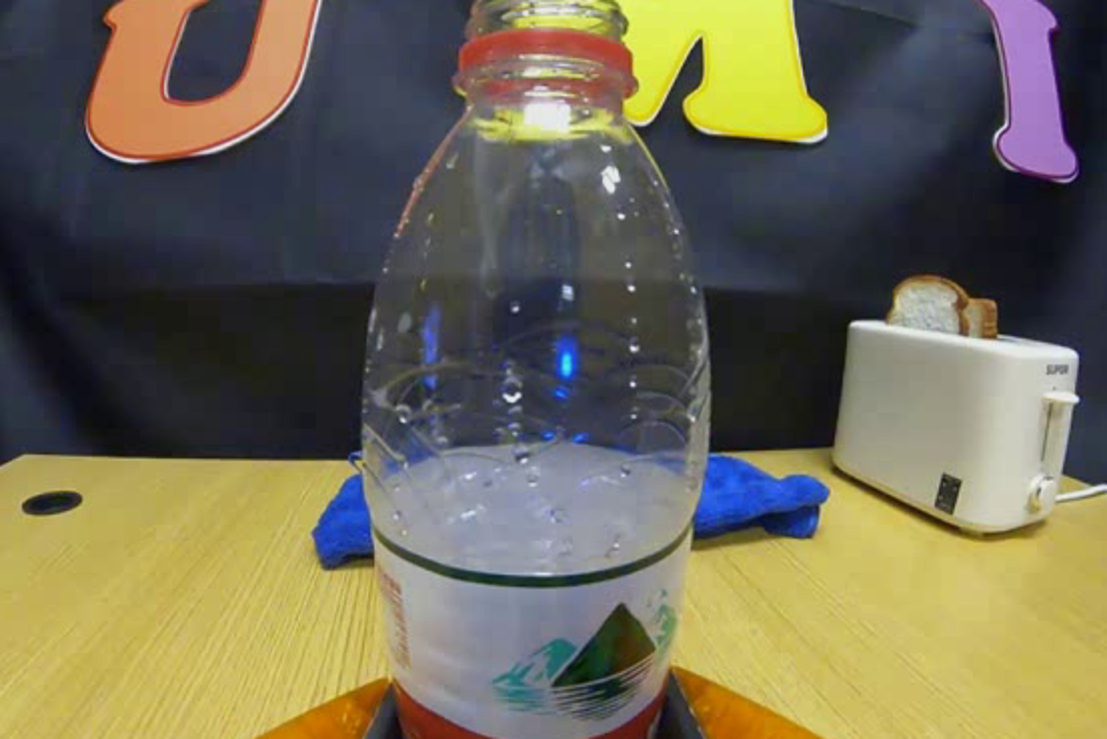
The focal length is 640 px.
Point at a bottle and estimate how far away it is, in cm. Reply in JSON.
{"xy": [535, 349], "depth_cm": 8.8}
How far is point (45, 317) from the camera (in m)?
0.52
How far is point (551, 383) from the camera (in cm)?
8.8
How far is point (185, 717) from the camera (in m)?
0.20
